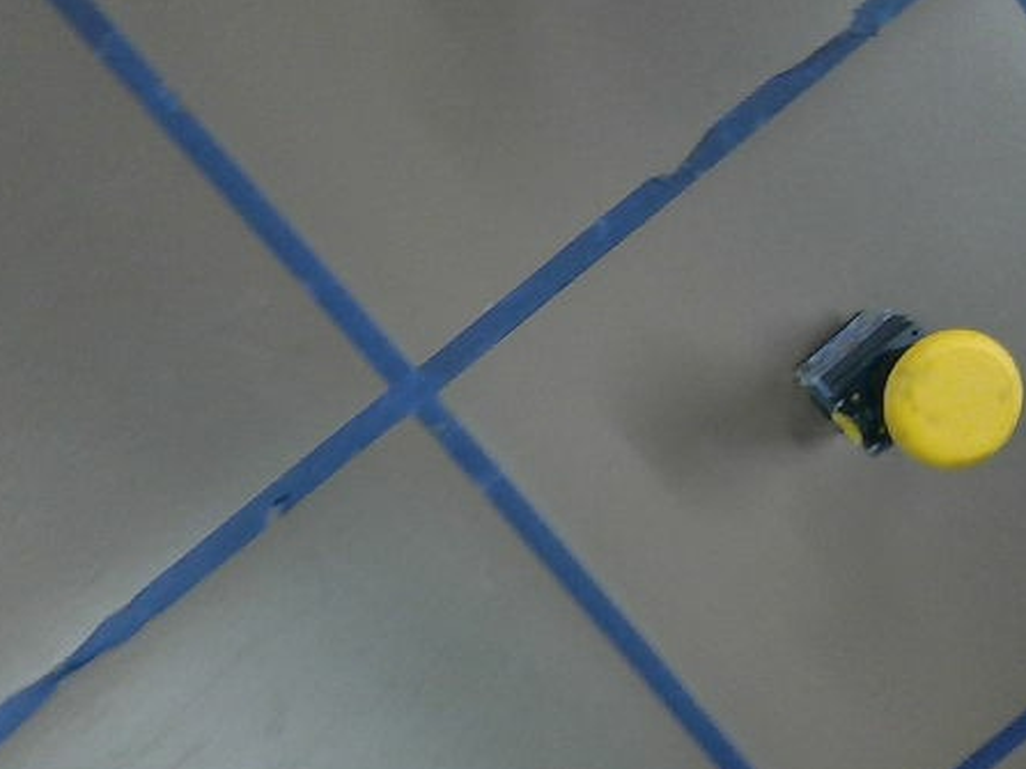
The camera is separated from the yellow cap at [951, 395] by 28.2 centimetres.
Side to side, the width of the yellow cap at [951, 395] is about 3.5 centimetres.
